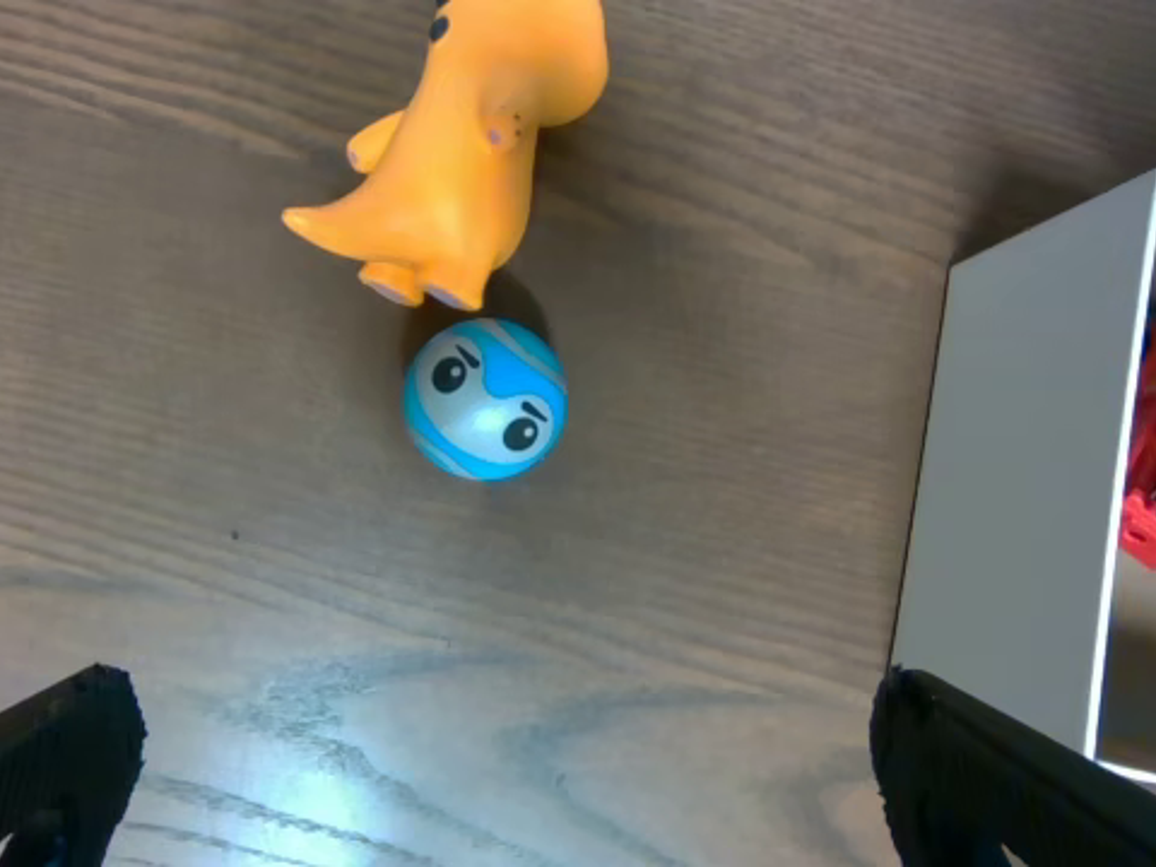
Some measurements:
Query: With the orange dinosaur toy as the fixed target, is the blue face ball moved down or up in the image?
Result: up
Query: Is the blue face ball thinner than 3 cm in width? (yes/no)
Result: no
